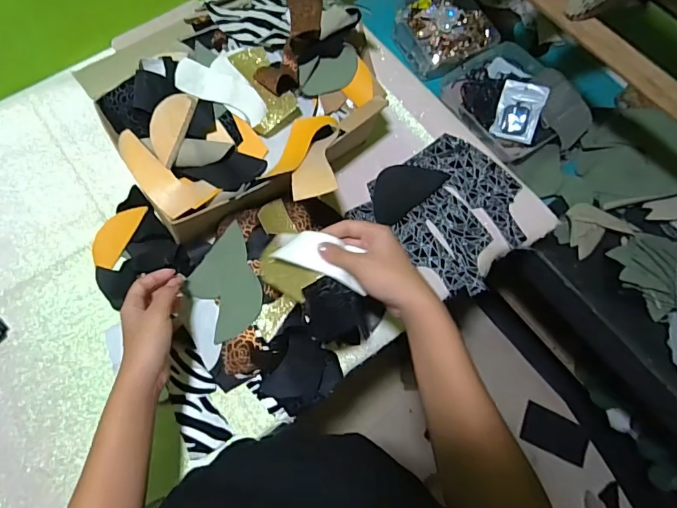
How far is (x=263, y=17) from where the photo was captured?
568mm

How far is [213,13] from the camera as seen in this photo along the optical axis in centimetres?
55.2

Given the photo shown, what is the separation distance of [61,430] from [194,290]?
0.212 m

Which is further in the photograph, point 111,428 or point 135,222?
point 135,222

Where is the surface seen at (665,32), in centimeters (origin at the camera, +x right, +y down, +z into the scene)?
(56.8, -39.5, 85.3)

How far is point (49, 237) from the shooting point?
0.552 meters

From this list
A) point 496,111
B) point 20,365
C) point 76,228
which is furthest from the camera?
point 496,111

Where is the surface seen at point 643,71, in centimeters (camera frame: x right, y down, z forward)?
(39.0, -24.1, 63.0)

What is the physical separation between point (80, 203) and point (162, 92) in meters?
0.214

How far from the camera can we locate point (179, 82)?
0.499m

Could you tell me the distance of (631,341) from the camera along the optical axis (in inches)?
30.61

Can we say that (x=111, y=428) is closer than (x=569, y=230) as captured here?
Yes

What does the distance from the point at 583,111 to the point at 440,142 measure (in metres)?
0.316

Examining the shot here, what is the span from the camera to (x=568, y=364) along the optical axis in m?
1.211

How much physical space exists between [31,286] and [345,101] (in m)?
0.467

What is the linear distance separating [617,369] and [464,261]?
38.8cm

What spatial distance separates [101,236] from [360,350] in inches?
14.43

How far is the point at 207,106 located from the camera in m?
0.514

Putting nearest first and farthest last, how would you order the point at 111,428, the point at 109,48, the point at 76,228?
1. the point at 111,428
2. the point at 76,228
3. the point at 109,48

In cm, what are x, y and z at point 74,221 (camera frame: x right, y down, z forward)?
(-35.6, -4.3, 56.2)

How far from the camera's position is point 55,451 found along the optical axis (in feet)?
1.591

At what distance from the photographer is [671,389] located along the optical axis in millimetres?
766
